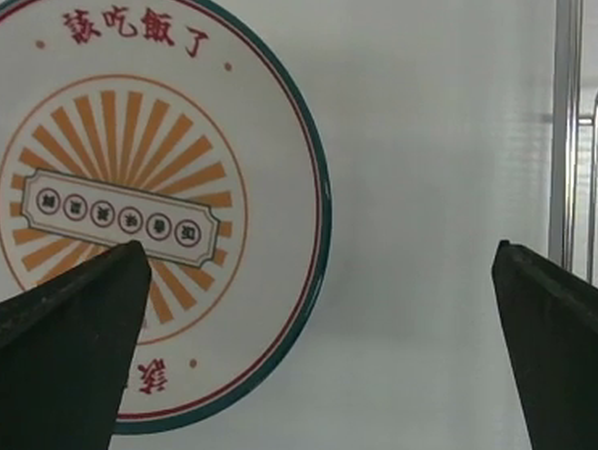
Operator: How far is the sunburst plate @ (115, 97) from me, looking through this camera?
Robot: 11.3 inches
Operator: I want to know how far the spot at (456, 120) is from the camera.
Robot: 10.2 inches
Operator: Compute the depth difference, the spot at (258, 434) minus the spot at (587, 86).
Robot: 2.2 inches
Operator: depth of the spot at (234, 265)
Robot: 11.3 inches
